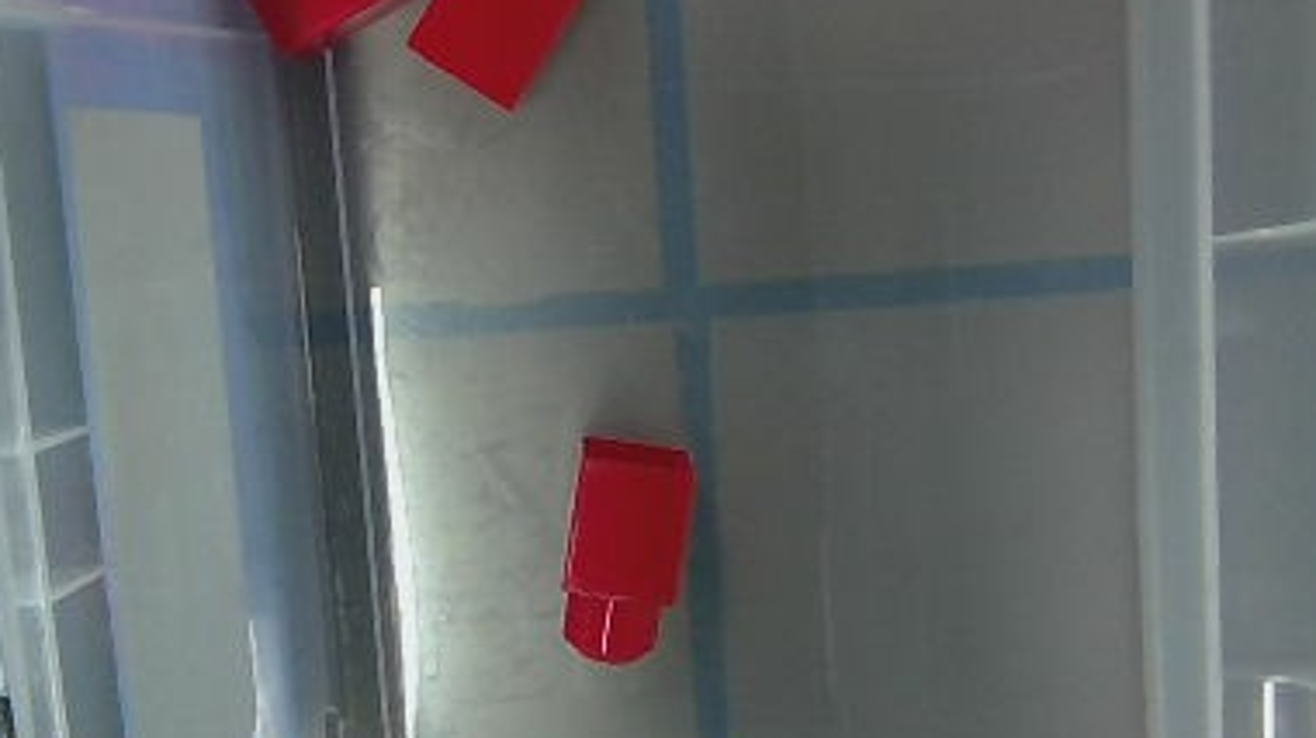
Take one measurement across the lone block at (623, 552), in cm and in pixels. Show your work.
Physical size ≈ 3.1 cm
Endpoints: (569, 546), (686, 560)
Size in pixels = √((686 − 569)² + (560 − 546)²) = 118 px
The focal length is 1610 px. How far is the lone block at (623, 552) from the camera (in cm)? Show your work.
Depth = focal length × physical size / size in pixels = 1610 × 3.1 / 118 = 42.3 cm
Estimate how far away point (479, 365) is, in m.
0.45
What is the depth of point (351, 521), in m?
0.46
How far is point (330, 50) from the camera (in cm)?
43.3
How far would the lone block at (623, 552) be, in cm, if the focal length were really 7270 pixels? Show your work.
Depth = focal length × physical size / size in pixels = 7270 × 3.1 / 118 = 191.0 cm
